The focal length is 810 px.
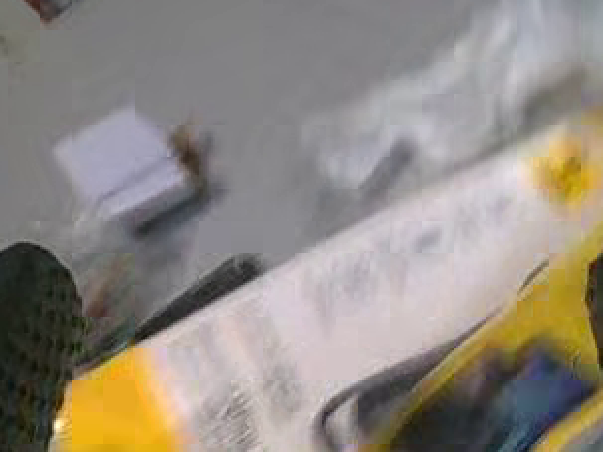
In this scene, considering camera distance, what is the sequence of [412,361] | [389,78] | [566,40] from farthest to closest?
1. [389,78]
2. [566,40]
3. [412,361]

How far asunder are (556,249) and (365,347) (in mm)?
60

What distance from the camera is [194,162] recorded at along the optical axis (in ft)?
1.299

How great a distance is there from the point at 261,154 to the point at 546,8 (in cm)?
14.0

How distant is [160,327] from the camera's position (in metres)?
0.268

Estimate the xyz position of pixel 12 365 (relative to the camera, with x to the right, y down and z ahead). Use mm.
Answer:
(-29, 14, 80)

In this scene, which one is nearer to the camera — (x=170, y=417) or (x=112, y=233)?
(x=170, y=417)

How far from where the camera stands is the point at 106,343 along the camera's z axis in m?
0.323

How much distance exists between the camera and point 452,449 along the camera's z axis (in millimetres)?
173

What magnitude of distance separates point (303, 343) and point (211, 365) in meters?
0.029

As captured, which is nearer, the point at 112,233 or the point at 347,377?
the point at 347,377

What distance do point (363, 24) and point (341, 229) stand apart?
0.146 m

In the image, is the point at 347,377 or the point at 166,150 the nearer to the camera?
the point at 347,377

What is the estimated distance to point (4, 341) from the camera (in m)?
0.079

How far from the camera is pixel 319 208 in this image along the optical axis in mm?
328

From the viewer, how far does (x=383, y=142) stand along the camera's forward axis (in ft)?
1.042

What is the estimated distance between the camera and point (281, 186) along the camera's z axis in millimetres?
355

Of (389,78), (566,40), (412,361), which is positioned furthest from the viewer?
(389,78)

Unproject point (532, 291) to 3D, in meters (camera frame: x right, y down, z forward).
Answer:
(0.048, 0.014, 0.169)

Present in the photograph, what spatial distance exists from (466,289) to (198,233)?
16.4cm

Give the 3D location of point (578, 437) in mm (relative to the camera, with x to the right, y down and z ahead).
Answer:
(60, 46, 178)

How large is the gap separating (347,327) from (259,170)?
153 mm

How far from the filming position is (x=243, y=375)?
23.7cm
